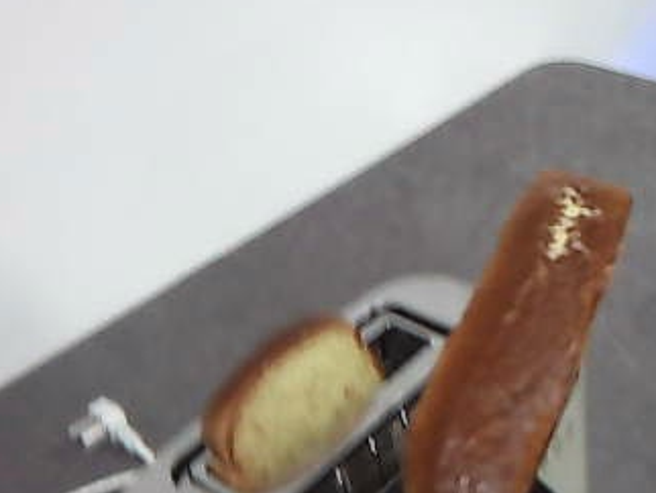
The longest visible dimension of the bread at x=302, y=392 is 0.100 meters.
